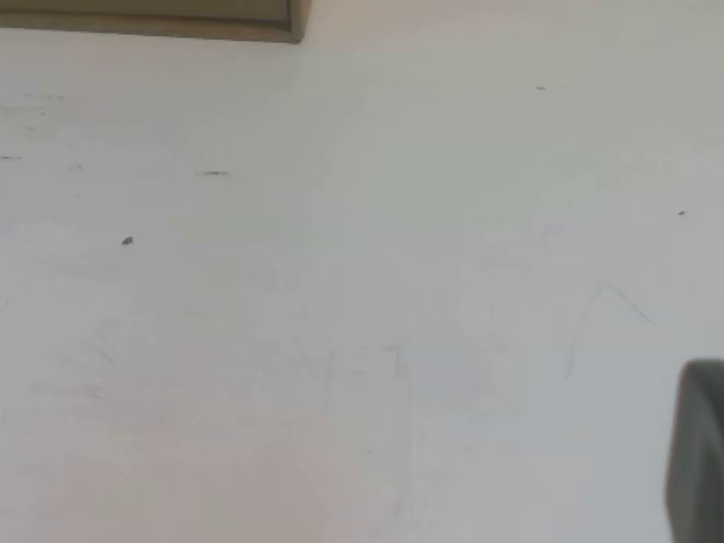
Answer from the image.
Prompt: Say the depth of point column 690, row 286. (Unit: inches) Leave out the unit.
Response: 13.1

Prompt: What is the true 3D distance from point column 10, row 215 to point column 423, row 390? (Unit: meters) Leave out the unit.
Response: 0.165

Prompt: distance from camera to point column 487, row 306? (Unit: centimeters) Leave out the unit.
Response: 32.5

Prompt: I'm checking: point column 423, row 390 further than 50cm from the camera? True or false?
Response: False.

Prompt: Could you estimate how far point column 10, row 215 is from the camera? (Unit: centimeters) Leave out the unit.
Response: 35.8

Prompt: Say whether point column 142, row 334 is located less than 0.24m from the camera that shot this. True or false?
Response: False.

